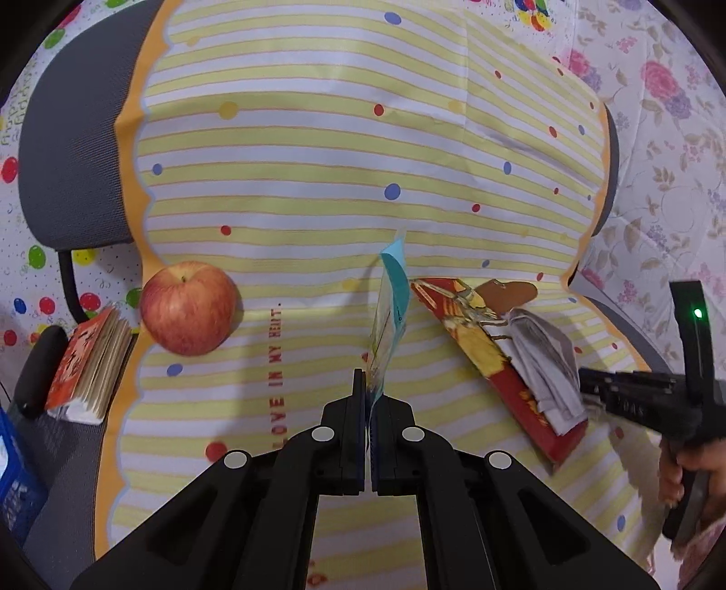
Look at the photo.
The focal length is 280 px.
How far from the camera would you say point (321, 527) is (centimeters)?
I'd say 10.9 cm.
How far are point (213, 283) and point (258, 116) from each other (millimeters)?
The distance is about 127 mm.
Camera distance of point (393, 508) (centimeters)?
11.7 cm.
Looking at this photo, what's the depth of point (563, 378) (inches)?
6.6 in from the camera.
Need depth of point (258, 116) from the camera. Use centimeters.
Its depth is about 15.2 cm.
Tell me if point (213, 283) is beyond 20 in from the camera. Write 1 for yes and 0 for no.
0
